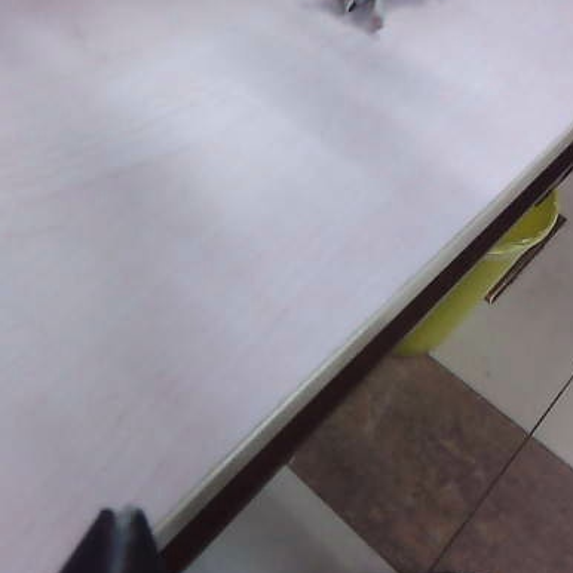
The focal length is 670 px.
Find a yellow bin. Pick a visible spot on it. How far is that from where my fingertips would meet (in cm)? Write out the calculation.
Where the fingertips would meet: pixel (124, 533), depth ≈ 9.5 cm
Yellow bin: pixel (539, 220), depth ≈ 84.9 cm
Forward = object depth − fingertip depth = 84.9 − 9.5 = 75.4 cm
Right of the fingertips ≈ 44.6 cm
Down from the fingertips ≈ -9.1 cm
Total distance = √(forward² + right² + down²) = √(75.4² + 44.6² + (-9.1)²) = 88.1 cm
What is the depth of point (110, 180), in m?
0.209
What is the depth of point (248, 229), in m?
0.202
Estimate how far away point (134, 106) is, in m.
0.230
